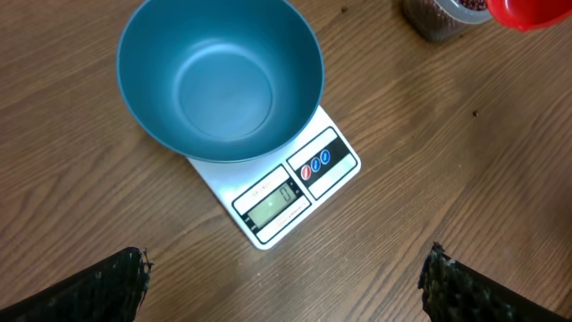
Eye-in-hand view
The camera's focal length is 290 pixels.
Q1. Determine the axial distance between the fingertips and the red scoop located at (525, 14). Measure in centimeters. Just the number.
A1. 17.7

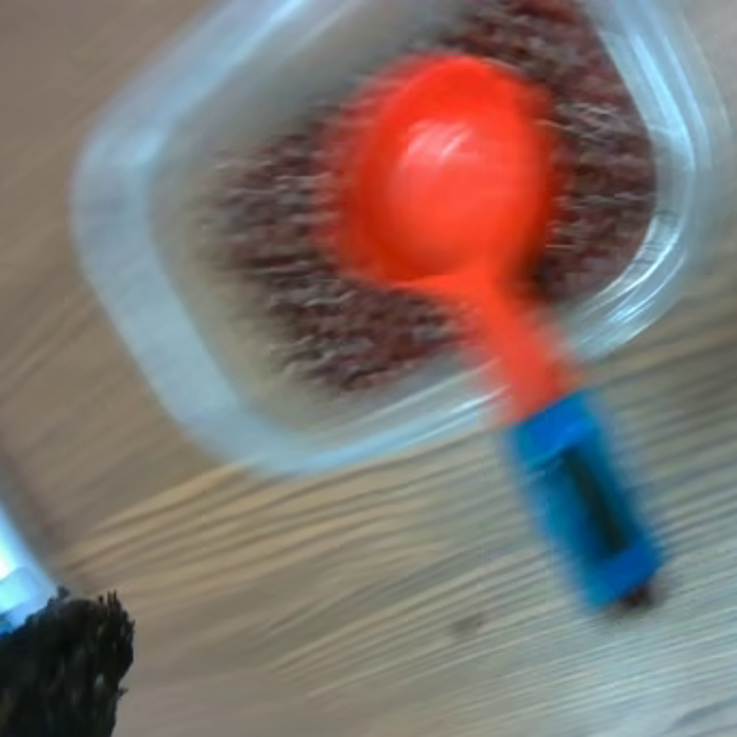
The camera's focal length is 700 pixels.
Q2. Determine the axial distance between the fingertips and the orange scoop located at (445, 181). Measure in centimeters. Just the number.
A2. 12.7

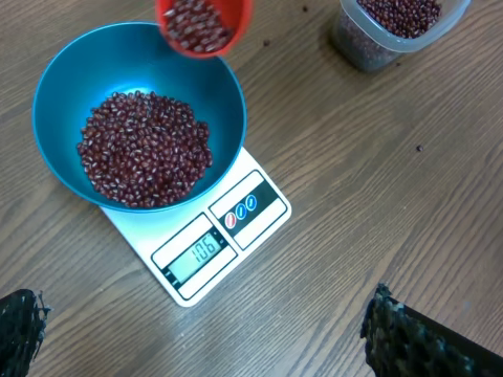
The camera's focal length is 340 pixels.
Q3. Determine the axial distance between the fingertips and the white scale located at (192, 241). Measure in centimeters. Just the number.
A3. 20.1

